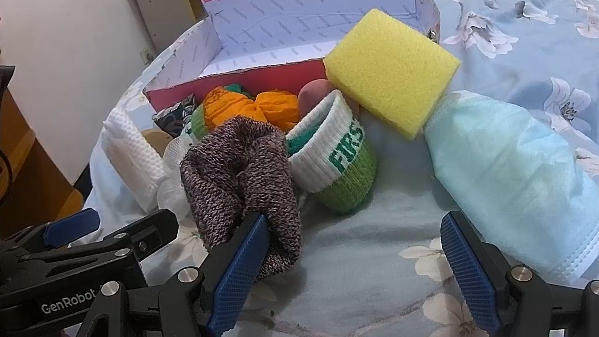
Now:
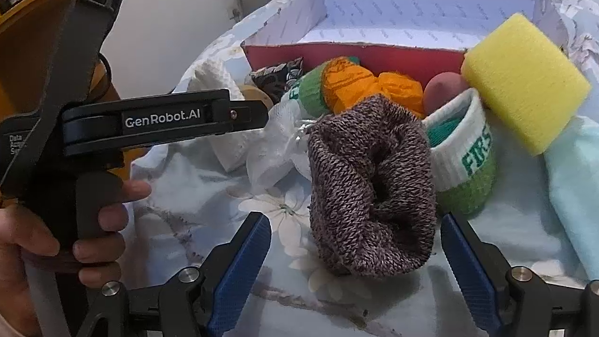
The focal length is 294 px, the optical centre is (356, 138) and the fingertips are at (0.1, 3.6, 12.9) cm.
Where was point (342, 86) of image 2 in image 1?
[218, 114]
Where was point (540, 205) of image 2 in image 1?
[431, 185]
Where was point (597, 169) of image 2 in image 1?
[476, 138]
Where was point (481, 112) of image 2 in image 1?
[346, 110]
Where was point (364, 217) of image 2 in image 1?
[226, 222]
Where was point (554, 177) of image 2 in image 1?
[437, 155]
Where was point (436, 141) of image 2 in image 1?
[300, 147]
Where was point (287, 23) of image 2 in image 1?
[184, 62]
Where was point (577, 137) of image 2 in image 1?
[454, 112]
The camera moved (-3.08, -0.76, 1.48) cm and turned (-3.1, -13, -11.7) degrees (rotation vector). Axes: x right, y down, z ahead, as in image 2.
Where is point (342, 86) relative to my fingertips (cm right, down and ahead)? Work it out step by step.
In image 1: (218, 114)
Lens distortion: too large to triangulate
Estimated depth ≈ 15.5 cm
Right of the camera = (x − centre x) × depth ÷ focal length = (342 − 356) × 15.5 ÷ 294 = -0.7 cm
Down from the camera = (y − centre y) × depth ÷ focal length = (86 − 138) × 15.5 ÷ 294 = -2.7 cm
Offset = (right, down, depth) − fingertips = (-0.7, -2.7, 15.5) − (0.1, 3.6, 12.9) = (-0.8, -6.3, 2.6) cm
Is that point where the fingertips would close? no
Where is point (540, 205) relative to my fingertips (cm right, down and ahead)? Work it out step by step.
In image 1: (431, 185)
Lens distortion: too large to triangulate
Estimated depth ≈ 14.0 cm
Right of the camera ≈ 10.4 cm
Down from the camera ≈ 3.8 cm
Offset = (right, down, depth) − fingertips = (10.4, 3.8, 14.0) − (0.1, 3.6, 12.9) = (10.3, 0.2, 1.1) cm
Is that point where the fingertips would close? no
